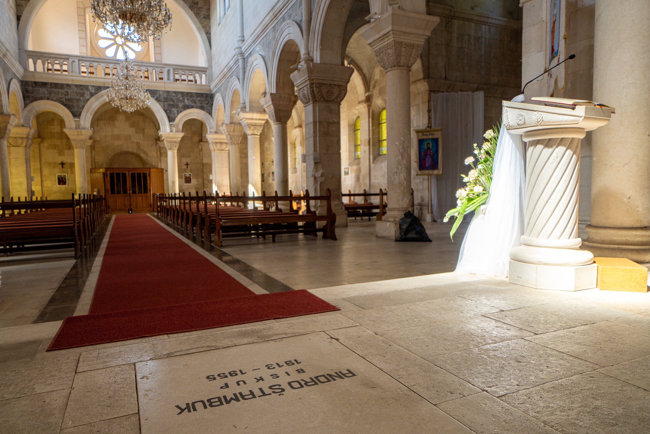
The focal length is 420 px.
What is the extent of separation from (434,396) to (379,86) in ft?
42.5

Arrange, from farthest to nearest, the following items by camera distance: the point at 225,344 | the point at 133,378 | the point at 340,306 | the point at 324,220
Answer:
the point at 324,220 → the point at 340,306 → the point at 225,344 → the point at 133,378

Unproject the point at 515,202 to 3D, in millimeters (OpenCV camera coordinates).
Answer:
(1706, -133, 3771)

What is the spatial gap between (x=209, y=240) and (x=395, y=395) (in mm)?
6072

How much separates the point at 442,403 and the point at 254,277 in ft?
9.56

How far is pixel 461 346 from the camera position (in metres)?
2.10

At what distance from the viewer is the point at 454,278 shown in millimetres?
3682

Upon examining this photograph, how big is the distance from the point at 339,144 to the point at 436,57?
12.8 ft

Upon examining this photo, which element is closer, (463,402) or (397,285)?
(463,402)

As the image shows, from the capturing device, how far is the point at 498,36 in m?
11.7

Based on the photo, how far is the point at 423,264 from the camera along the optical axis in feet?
15.6

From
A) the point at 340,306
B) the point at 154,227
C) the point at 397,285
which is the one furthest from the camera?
the point at 154,227

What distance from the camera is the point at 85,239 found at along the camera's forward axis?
7574mm

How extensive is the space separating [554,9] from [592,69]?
0.78 m

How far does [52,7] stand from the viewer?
1911 cm

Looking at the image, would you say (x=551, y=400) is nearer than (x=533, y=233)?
Yes

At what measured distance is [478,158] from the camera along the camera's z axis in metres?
4.24

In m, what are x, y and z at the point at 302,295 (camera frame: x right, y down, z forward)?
(-0.18, 0.61, 3.26)

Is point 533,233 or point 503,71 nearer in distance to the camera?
point 533,233

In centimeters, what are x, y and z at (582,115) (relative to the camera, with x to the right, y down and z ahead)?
(180, -70, 293)

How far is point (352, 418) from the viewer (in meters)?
1.48

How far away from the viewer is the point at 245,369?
6.26 ft

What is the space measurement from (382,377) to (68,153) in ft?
71.2
